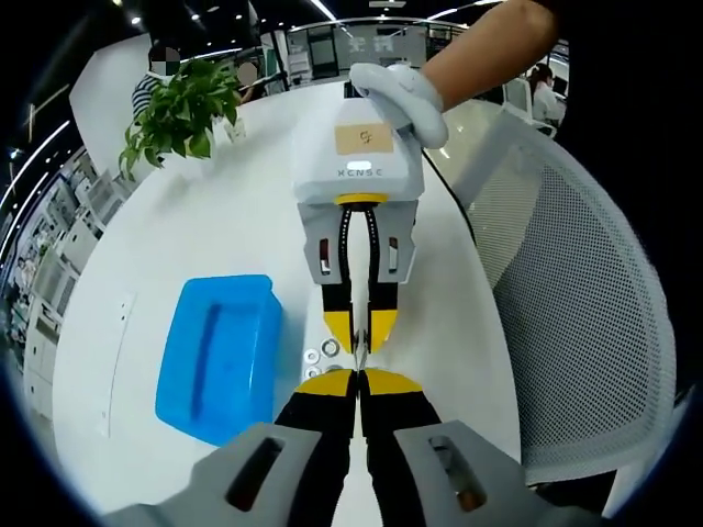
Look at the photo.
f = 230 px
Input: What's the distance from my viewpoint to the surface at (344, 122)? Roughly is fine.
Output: 9 centimeters
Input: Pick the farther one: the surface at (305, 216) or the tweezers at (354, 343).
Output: the tweezers at (354, 343)
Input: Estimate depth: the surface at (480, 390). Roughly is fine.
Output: 17 centimeters
